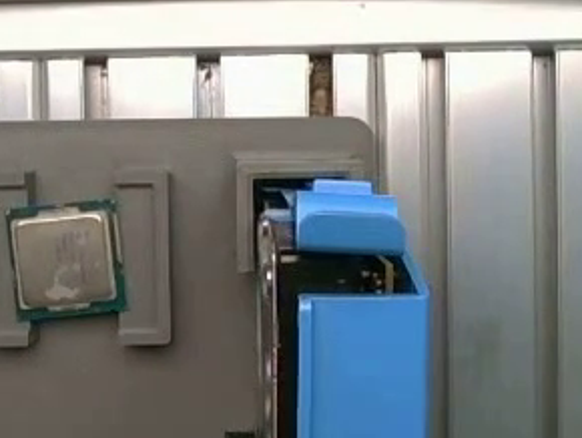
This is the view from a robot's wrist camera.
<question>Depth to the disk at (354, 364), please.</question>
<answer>Roughly 12.1 centimetres.</answer>
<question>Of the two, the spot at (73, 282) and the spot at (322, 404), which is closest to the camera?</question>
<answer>The spot at (322, 404).</answer>
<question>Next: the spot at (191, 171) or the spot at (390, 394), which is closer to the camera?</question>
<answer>The spot at (390, 394).</answer>
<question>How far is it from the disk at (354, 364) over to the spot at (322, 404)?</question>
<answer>Roughly 0.8 centimetres.</answer>
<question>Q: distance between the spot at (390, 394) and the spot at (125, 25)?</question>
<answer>Roughly 19.5 centimetres.</answer>
